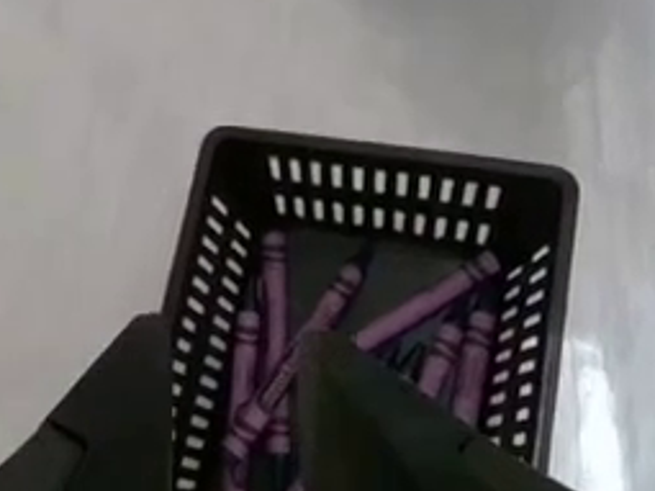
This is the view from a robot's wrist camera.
Seen from the camera, the surface at (127,186) lies at a depth of 0.323 metres.
Of the surface at (532,386) and the surface at (643,134), nearest the camera position is the surface at (532,386).
The Euclidean distance from the surface at (109,433) to the surface at (127,186) measures 0.262 metres.
In the real scene, the surface at (643,134) and the surface at (407,70) are separated by 0.084 metres, point to point.
Measured point to point, the surface at (532,386) and the surface at (479,456) are 0.177 metres apart.
The camera is separated from the surface at (479,456) by 0.074 metres.
